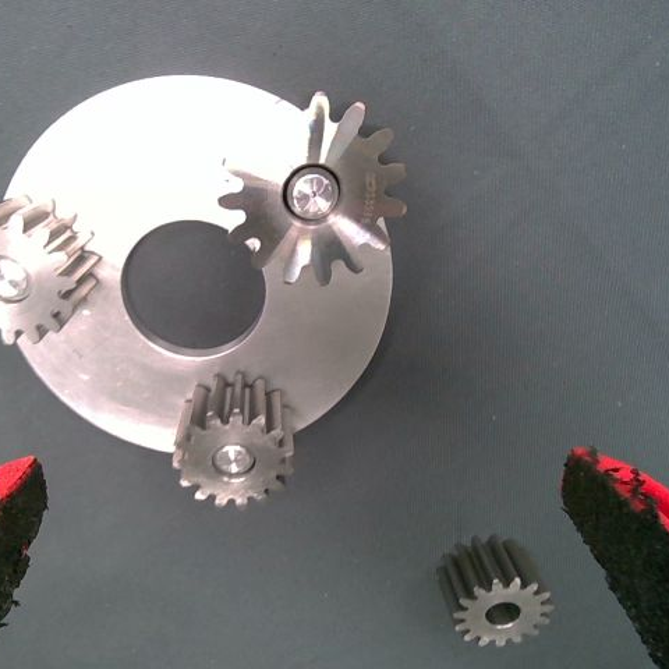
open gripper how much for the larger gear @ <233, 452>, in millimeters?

I'd put it at 39 millimeters.

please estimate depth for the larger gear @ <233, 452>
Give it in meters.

Around 0.182 meters.

